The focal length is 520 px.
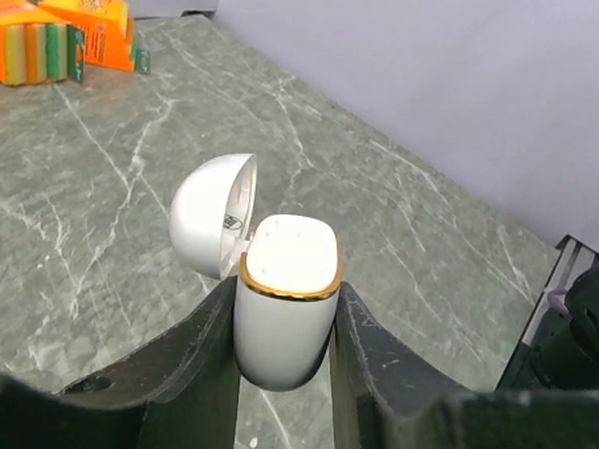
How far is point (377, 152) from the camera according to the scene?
0.75 meters

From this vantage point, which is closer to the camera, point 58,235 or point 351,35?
point 58,235

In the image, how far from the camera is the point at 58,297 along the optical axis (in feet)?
1.36

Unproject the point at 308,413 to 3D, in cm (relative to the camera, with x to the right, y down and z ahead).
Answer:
(0.7, 15.0, 40.8)

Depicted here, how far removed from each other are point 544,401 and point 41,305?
1.423ft

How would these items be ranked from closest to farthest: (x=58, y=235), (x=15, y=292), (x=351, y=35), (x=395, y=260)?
(x=15, y=292)
(x=58, y=235)
(x=395, y=260)
(x=351, y=35)

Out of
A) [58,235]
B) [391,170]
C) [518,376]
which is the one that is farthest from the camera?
[391,170]

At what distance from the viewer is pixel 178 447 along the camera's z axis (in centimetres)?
7.1

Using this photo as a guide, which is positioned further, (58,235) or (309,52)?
(309,52)

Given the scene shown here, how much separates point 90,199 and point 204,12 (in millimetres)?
568

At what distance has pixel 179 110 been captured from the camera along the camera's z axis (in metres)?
0.67

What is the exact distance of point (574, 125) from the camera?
0.68 meters

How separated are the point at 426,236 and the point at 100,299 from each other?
1.258 ft

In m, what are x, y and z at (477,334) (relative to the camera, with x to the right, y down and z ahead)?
(0.186, 0.115, 0.534)

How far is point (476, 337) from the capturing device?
53.2 cm

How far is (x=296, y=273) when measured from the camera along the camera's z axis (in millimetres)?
110

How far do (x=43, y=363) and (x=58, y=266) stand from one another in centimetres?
9.3

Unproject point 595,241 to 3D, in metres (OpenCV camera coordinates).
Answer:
(0.418, 0.024, 0.718)

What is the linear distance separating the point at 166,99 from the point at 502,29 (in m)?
0.45

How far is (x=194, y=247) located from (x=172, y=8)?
87.1cm

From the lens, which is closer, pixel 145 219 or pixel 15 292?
pixel 15 292

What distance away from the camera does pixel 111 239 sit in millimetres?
476

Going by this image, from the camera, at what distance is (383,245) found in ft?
1.95
